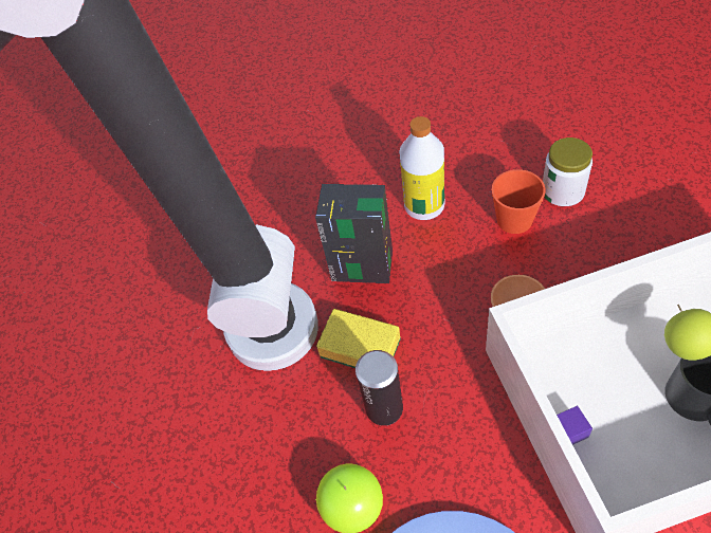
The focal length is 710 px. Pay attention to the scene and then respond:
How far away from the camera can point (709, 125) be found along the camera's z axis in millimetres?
1217

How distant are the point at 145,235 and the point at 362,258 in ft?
1.351

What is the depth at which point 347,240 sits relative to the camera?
102.5 cm

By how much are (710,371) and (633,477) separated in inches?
7.15

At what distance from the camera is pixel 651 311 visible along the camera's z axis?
1.031m

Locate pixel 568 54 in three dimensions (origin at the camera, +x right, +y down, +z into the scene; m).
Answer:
(0.405, -0.404, 1.353)

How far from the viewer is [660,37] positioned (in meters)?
1.350

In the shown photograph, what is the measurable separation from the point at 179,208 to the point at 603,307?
0.605 m

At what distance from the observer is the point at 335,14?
1.504 metres

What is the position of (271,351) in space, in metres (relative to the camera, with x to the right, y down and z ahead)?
(-0.123, 0.124, 1.027)

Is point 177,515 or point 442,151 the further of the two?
point 442,151

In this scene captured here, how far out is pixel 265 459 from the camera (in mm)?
974

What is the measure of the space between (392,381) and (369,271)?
251mm

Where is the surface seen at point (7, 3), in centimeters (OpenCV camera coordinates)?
(-26.9, -20.3, 54.1)

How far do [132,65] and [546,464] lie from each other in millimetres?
680

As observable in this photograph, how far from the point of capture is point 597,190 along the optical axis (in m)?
1.166

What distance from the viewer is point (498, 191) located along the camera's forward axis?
112.5 cm

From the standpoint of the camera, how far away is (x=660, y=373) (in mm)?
977

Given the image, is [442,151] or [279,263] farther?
[442,151]

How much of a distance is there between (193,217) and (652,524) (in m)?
0.626
